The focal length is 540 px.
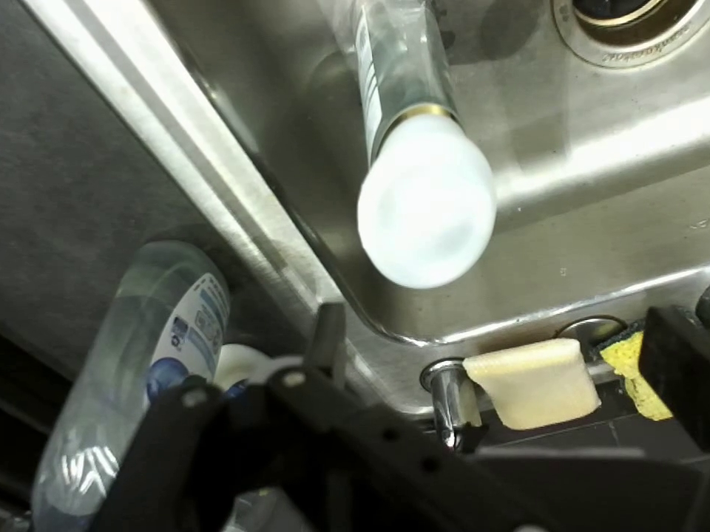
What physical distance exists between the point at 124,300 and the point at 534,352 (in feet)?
0.778

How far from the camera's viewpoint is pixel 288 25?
0.356 metres

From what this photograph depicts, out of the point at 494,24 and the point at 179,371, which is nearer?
the point at 179,371

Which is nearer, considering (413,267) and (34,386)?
(413,267)

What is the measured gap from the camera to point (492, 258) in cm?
40.4

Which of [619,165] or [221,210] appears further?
[619,165]

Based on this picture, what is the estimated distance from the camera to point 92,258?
327 mm

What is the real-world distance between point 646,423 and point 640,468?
40.3cm

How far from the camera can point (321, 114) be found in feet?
1.248

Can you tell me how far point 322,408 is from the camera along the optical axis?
103 mm

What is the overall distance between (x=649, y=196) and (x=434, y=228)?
0.841 feet

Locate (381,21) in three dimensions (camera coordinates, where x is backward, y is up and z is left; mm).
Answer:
(-273, 123, -14)

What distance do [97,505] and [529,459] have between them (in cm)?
18.4

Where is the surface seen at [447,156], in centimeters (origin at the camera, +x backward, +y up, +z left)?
(-18.2, 3.7, -3.2)

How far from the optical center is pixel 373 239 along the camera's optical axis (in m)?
0.203

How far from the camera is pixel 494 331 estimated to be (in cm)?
36.6

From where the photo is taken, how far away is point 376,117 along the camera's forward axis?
0.743 feet

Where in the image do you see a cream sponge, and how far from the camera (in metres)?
(536, 388), 0.361 metres
